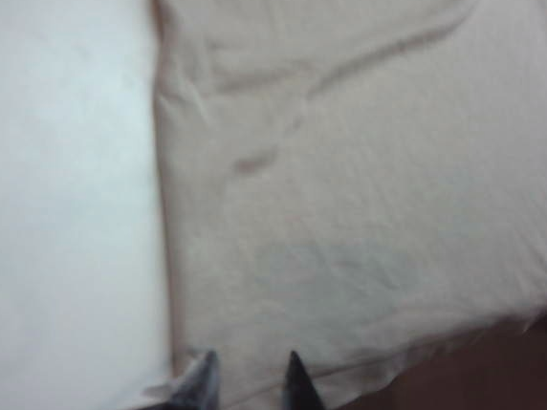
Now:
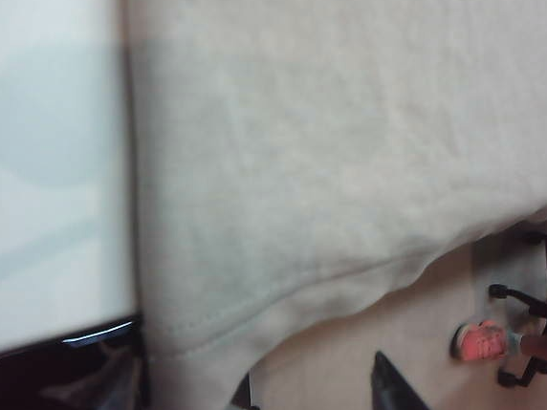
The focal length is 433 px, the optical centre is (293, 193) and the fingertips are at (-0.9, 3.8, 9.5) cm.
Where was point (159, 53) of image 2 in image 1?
[182, 262]
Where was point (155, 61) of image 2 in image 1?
[181, 266]
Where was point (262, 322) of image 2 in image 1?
[250, 405]
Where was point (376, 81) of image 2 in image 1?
[317, 251]
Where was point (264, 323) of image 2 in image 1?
[251, 406]
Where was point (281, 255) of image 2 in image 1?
[258, 362]
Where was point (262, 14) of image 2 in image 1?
[238, 232]
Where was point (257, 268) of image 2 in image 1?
[242, 370]
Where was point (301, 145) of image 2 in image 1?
[268, 295]
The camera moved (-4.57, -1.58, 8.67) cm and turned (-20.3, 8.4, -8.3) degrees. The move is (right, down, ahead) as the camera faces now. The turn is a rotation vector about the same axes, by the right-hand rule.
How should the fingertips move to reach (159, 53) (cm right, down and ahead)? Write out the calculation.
In image 1: (182, 262)
Lens distortion: small
Without the rotation = (182, 262) rotated by (20.3, -8.4, 8.3) degrees = (111, 84)
Disparity in x = 111 - 159 = -48 px
Pixels from centre = 111 - 293 = -182 px
Depth = (focal length * move right - pixels from centre * move ahead) / disparity = (433 * (-4.57) - (-182) * 8.67) / (-48) = (-1978.81 - (-1577.94)) / (-48) = -400.87 / (-48) = 8.4 cm
Right of the camera = (x - centre x) * depth / focal length = (159 - 293) * 8.4 / 433 = -2.6 cm
Down from the camera = (y - centre y) * depth / focal length = (53 - 193) * 8.4 / 433 = -2.7 cm
Offset = (right, down, depth) - fingertips = (-2.6, -2.7, 8.4) - (-0.9, 3.8, 9.5) = (-1.7, -6.5, -1.1) cm
Between the fingers? no
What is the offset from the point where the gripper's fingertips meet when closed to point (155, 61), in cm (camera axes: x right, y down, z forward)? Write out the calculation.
In image 1: (181, 266)
Lens distortion: small
Without the rotation = (181, 266) rotated by (20.3, -8.4, 8.3) degrees = (109, 88)
Disparity in x = 109 - 155 = -46 px
Pixels from centre = 109 - 293 = -184 px
Depth = (focal length * move right - pixels from centre * move ahead) / disparity = (433 * (-4.57) - (-184) * 8.67) / (-46) = (-1978.81 - (-1595.28)) / (-46) = -383.53 / (-46) = 8.3 cm
Right of the camera = (x - centre x) * depth / focal length = (155 - 293) * 8.3 / 433 = -2.6 cm
Down from the camera = (y - centre y) * depth / focal length = (61 - 193) * 8.3 / 433 = -2.5 cm
Offset = (right, down, depth) - fingertips = (-2.6, -2.5, 8.3) - (-0.9, 3.8, 9.5) = (-1.7, -6.3, -1.2) cm
Between the fingers? no
